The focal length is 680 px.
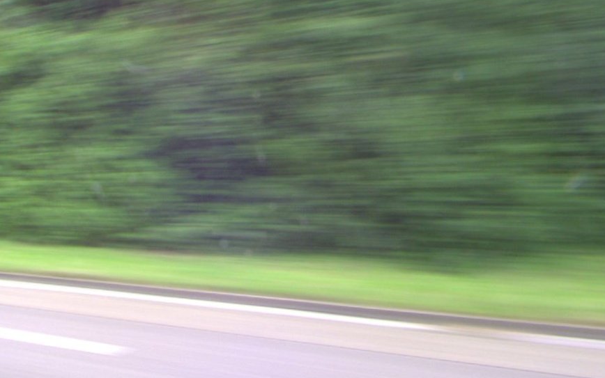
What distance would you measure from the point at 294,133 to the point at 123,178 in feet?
10.8

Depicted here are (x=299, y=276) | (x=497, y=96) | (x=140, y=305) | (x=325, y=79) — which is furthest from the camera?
(x=325, y=79)

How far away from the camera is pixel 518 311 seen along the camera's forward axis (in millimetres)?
7812

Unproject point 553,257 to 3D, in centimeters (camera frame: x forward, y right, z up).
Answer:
(1013, 342, -91)

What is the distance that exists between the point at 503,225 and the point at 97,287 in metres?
5.85

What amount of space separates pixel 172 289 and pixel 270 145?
3.35 metres

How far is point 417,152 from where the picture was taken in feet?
34.1

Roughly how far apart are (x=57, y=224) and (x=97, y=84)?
2.81 meters

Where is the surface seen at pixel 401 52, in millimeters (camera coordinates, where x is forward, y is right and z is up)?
(11872, 1614, 2213)

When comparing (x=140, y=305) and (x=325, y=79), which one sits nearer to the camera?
(x=140, y=305)

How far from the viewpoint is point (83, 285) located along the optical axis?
998cm

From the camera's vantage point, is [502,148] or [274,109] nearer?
[502,148]

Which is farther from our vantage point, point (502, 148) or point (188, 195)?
point (188, 195)

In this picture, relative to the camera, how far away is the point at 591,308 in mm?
7830

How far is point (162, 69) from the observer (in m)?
12.9

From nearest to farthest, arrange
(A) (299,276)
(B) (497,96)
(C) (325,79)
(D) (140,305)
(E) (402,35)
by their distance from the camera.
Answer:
(D) (140,305) → (A) (299,276) → (B) (497,96) → (E) (402,35) → (C) (325,79)

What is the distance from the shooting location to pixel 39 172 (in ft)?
44.5

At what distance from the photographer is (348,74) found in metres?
11.8

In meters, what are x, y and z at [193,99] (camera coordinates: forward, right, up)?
(11.93, -1.94, 1.53)

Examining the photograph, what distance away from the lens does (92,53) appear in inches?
538

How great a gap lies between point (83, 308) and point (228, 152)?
13.9ft

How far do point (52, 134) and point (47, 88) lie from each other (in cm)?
114

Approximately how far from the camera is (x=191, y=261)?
35.4ft
